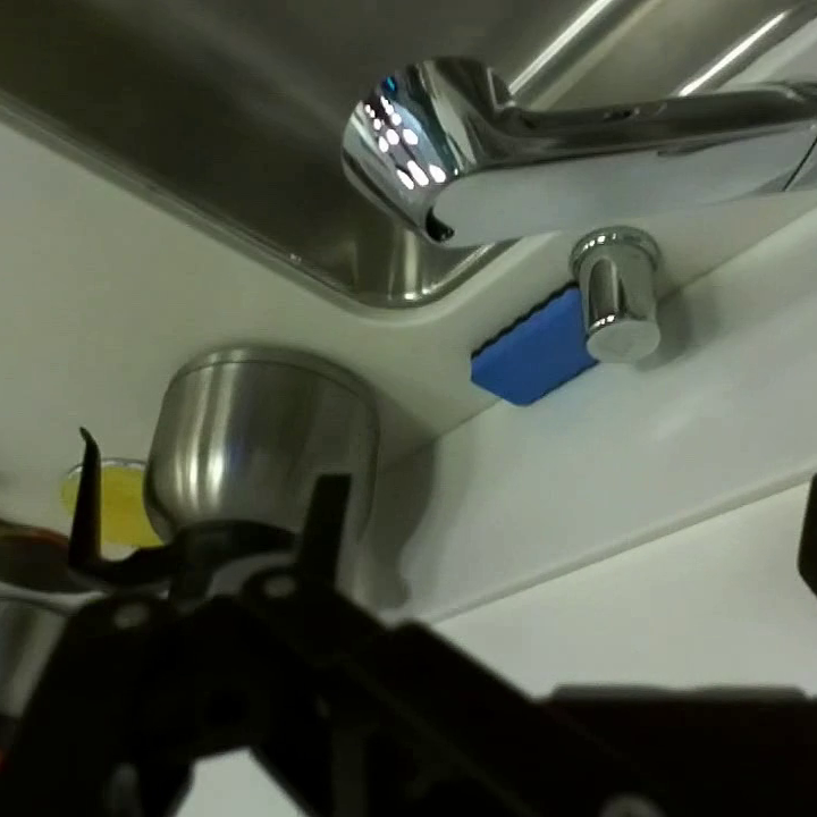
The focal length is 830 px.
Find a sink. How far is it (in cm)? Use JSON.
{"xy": [220, 103], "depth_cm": 54.1}
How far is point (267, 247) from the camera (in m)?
0.523
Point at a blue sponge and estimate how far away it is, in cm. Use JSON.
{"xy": [532, 345], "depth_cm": 54.0}
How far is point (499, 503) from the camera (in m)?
0.575
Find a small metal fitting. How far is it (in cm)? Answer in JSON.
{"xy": [623, 296], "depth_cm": 46.4}
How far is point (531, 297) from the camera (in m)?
0.527
